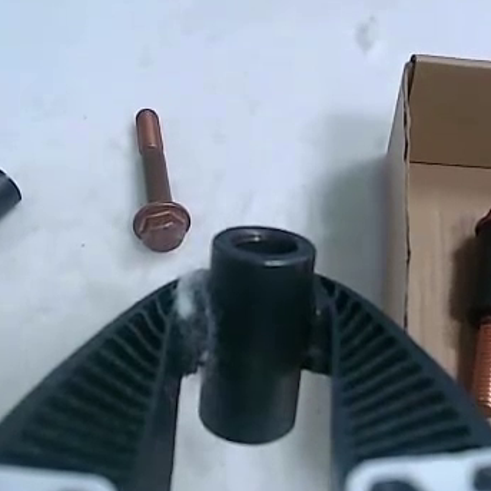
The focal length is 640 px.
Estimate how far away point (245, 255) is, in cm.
11.8
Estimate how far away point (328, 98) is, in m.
0.30
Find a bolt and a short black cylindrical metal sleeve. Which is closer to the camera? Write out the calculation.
Bolt: at (162, 221), depth ≈ 23.0 cm
Short black cylindrical metal sleeve: at (261, 278), depth ≈ 11.8 cm
Compare the depths: 11.8 < 23.0
Closer to the camera: short black cylindrical metal sleeve
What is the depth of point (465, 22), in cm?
35.3
